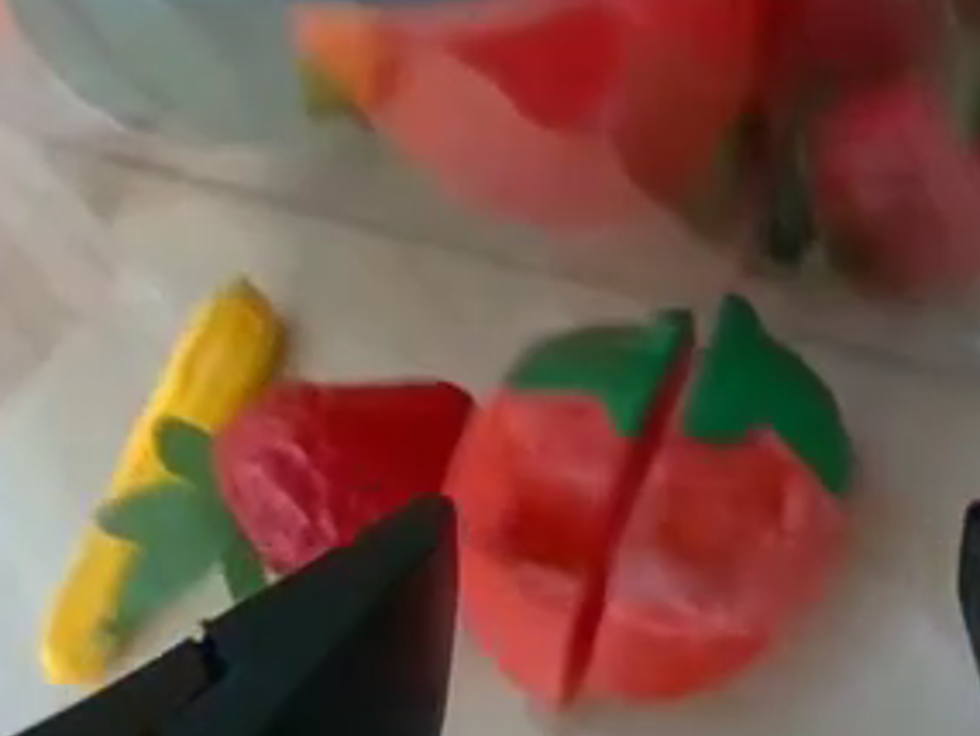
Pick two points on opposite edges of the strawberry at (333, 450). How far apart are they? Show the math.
Real span ≈ 3.3 cm
Opposite edges: (232, 511), (448, 383)
Span in pixels = √((448 − 232)² + (511 − 383)²) = 251 px
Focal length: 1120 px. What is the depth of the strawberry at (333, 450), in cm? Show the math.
Depth = focal length × real span ÷ span in pixels = 1120 × 3.3 ÷ 251 = 14.7 cm
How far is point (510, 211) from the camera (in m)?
0.15
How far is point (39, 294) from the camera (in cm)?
21.1
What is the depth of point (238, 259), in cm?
19.5
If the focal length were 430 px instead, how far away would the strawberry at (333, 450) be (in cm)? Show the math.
Depth = focal length × real span ÷ span in pixels = 430 × 3.3 ÷ 251 = 5.7 cm
